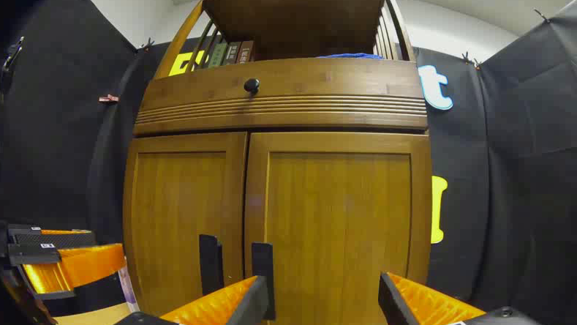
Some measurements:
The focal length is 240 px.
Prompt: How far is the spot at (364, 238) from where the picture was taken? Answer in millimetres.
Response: 302 millimetres

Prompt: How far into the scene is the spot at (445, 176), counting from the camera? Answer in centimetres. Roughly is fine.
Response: 83 centimetres

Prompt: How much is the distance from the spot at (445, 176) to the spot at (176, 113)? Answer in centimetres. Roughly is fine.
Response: 99 centimetres

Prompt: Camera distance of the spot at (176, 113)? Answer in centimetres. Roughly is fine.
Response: 41 centimetres

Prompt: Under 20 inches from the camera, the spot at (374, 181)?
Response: yep

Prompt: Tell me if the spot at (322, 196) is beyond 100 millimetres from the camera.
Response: yep

